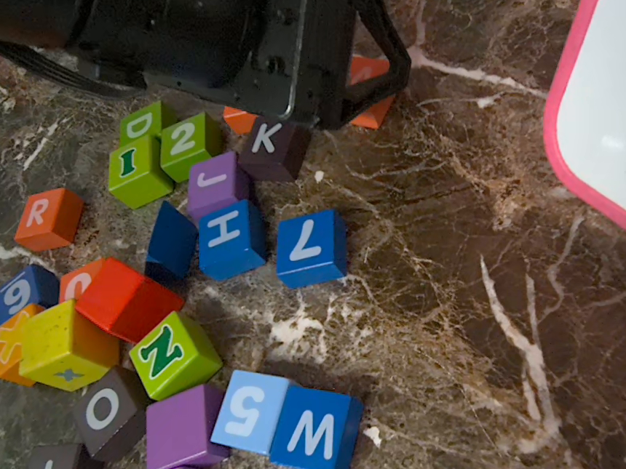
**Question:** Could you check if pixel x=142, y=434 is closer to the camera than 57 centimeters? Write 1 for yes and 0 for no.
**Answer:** 1

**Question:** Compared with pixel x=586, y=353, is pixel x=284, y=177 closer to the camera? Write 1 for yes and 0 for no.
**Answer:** 0

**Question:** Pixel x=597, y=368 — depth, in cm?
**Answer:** 16.7 centimeters.

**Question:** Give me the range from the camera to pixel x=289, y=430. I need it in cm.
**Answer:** 19.8 centimeters.

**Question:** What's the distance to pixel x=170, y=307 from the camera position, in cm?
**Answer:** 27.1 centimeters.

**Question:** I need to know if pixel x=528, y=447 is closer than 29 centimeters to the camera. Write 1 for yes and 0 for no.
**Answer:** 1

